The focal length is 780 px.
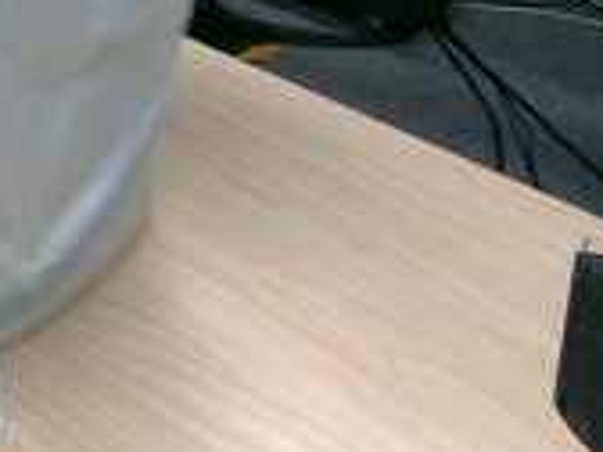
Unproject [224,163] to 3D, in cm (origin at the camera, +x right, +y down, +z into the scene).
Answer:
(-5.0, -3.9, 49.2)

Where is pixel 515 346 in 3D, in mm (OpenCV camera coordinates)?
(105, 60, 402)

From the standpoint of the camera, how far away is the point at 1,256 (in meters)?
0.30

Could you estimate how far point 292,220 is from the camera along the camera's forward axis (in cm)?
45.7

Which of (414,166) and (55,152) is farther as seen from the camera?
(414,166)

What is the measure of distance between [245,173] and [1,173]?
0.717ft

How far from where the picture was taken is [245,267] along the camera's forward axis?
42.6 cm

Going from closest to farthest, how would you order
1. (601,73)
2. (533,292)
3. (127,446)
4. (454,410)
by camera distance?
(127,446)
(454,410)
(533,292)
(601,73)

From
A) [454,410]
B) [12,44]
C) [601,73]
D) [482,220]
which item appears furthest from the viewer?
[601,73]

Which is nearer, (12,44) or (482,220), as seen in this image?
(12,44)

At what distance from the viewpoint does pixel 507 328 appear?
0.41m

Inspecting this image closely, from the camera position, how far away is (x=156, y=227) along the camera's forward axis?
442 millimetres

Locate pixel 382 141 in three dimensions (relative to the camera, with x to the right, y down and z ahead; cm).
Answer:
(5.1, -5.5, 52.2)

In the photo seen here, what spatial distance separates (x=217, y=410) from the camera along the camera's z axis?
13.99 inches

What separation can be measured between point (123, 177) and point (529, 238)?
241mm

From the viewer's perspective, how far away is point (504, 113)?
5.526 ft

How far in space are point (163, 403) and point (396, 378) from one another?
112 mm

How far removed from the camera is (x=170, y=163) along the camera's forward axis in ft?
1.60

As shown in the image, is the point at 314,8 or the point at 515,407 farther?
the point at 314,8

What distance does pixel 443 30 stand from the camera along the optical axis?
74.62 inches

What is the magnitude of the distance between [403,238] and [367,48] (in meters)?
1.45

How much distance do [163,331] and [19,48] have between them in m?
0.17

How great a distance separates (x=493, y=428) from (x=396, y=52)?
1.56 meters
